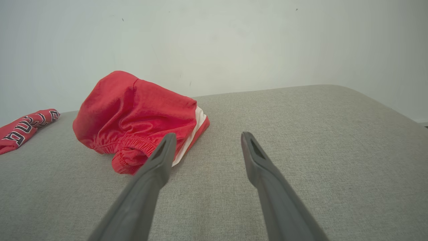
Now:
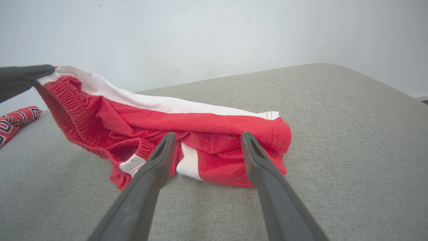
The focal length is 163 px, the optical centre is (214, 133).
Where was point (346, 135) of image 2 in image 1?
[353, 159]
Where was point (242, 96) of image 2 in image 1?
[252, 113]
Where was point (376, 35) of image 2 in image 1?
[385, 60]
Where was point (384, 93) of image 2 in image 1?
[391, 119]
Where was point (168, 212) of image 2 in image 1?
[179, 222]
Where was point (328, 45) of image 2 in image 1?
[337, 67]
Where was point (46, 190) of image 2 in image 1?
[63, 192]
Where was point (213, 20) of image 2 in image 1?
[227, 39]
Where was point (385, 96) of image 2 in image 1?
[392, 122]
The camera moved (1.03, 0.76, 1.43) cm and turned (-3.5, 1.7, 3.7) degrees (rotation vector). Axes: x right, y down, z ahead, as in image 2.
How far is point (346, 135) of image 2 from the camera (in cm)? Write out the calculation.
Match in image 1: (353, 159)
Lens distortion: small
Corrected for the turn = (353, 159) rotated by (3.5, -1.7, -3.7) degrees = (345, 140)
Shift in y = 140 - 135 = 5 px, too small to triangulate
Depth by eye ≈ 21.0 cm
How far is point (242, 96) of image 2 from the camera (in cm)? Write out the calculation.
Match in image 1: (252, 113)
Lens distortion: small
Corrected for the turn = (252, 113) rotated by (3.5, -1.7, -3.7) degrees = (246, 101)
Shift in y = 101 - 96 = 5 px, too small to triangulate
Depth by eye ≈ 32.6 cm
